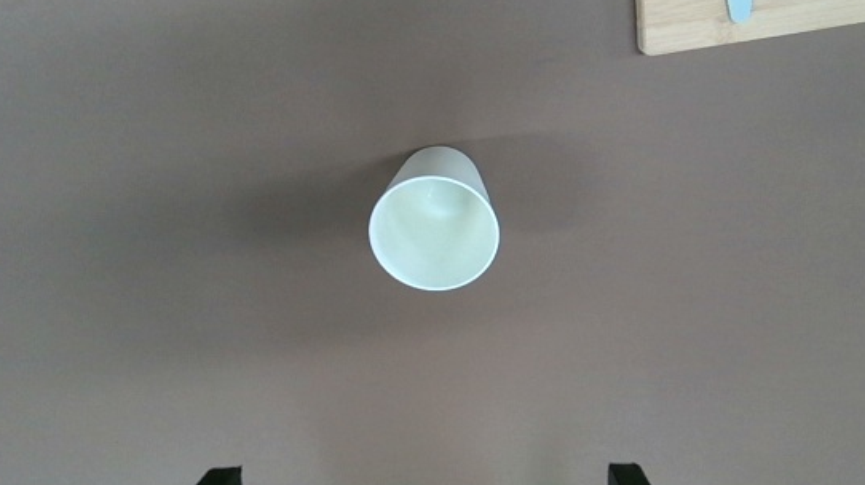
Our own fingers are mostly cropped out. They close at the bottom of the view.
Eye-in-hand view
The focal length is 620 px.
The cup lies roughly 28.4 centimeters from the fingertips.
